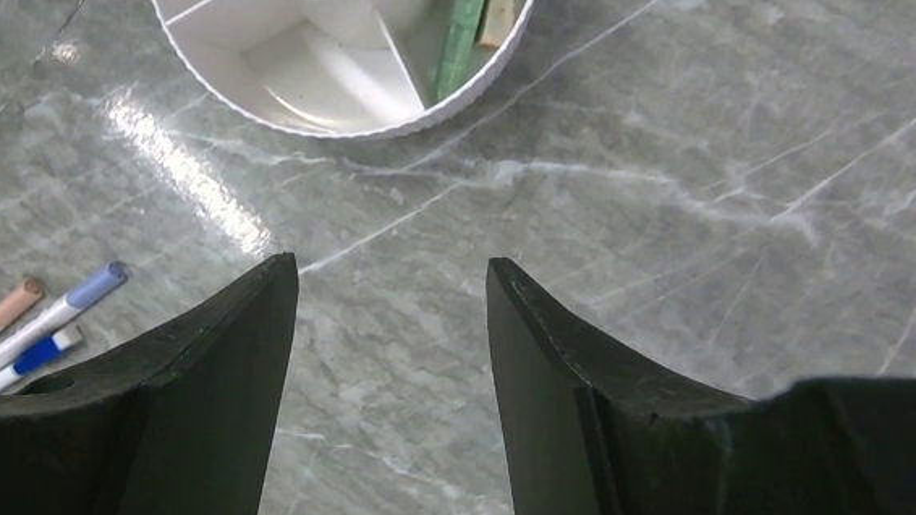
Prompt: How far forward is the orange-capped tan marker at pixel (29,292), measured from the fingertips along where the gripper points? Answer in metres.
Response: approx. 0.096 metres

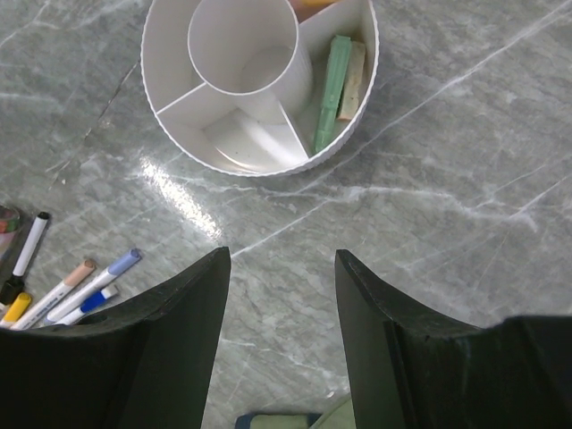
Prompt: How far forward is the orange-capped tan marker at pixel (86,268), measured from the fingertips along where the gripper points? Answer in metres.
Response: approx. 0.093 metres

